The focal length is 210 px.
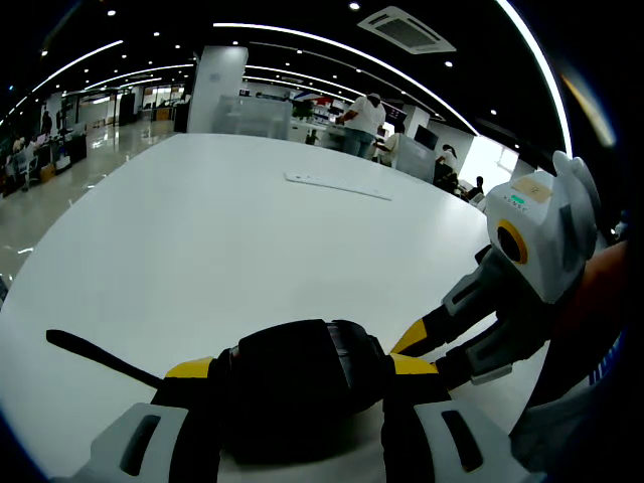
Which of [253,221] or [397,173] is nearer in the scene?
[253,221]

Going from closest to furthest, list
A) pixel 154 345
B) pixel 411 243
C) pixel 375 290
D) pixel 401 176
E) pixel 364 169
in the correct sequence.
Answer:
pixel 154 345, pixel 375 290, pixel 411 243, pixel 364 169, pixel 401 176

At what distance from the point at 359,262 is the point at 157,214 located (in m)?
0.290

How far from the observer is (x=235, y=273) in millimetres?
204

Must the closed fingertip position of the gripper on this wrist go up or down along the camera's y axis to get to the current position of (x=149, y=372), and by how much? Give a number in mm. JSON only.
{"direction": "down", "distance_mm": 24}

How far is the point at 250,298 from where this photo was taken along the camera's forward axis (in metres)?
0.185

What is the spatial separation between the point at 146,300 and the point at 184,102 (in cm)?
597.2

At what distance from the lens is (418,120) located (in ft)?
16.626

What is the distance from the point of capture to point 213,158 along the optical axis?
48.2 cm

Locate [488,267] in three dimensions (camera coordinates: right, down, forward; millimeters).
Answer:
(142, 9, 126)

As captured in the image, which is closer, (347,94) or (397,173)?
(397,173)

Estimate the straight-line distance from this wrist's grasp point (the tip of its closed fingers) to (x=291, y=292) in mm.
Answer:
94

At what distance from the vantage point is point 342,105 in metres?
5.315

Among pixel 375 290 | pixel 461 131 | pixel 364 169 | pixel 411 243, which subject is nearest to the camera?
pixel 375 290

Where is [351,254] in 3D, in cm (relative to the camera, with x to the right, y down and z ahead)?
(5.6, -0.3, 28.5)

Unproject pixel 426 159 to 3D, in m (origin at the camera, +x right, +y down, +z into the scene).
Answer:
(0.980, -0.818, 1.475)

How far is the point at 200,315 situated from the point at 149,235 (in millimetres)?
138

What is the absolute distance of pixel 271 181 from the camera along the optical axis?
42.2cm

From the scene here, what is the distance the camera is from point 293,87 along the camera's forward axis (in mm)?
5026

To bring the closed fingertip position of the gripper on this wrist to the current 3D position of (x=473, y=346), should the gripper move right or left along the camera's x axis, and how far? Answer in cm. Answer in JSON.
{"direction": "right", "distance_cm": 10.9}

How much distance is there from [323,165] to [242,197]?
41.2cm

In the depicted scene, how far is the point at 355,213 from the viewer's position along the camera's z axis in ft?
1.313

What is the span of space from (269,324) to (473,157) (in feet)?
22.481

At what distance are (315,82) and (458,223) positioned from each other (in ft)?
22.313

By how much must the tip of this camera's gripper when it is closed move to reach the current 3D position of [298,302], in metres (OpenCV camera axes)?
(-0.015, -0.015, 0.081)

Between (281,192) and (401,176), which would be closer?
(281,192)

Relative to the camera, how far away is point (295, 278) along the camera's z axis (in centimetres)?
22.1
